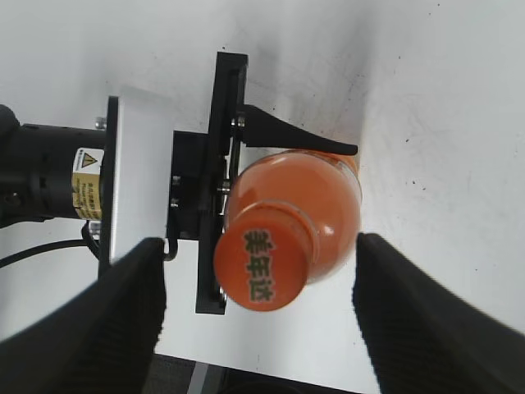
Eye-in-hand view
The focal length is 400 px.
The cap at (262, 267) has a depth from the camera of 4.6 in.
